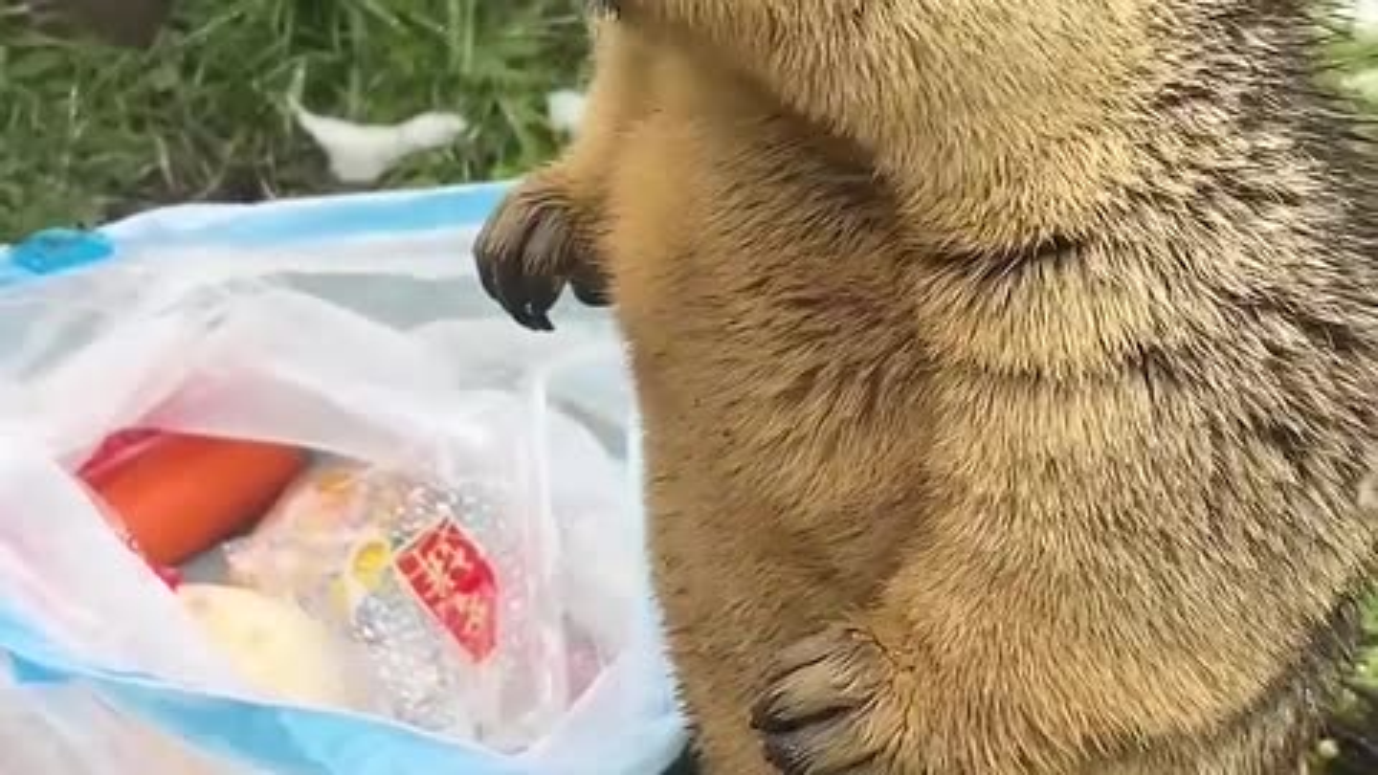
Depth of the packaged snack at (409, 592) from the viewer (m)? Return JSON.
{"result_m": 1.480}
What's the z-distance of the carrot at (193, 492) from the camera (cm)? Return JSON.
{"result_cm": 151.6}
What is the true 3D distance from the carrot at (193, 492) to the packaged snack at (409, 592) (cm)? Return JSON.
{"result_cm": 9.5}
